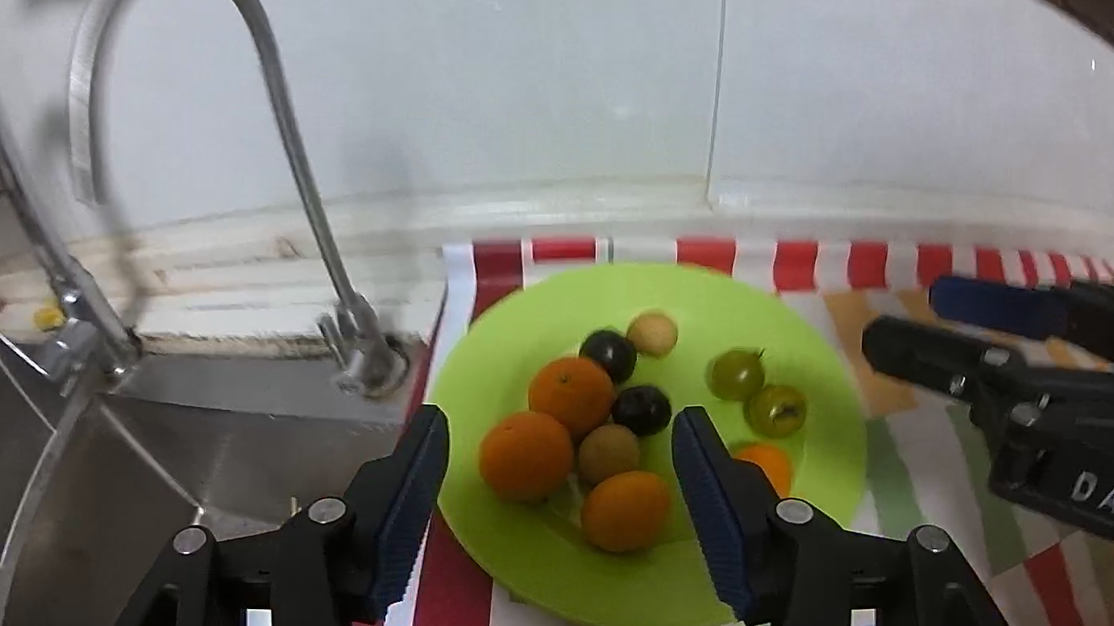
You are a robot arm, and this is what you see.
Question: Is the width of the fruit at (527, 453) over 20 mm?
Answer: Yes.

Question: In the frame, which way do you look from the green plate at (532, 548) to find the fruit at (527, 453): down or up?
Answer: Up.

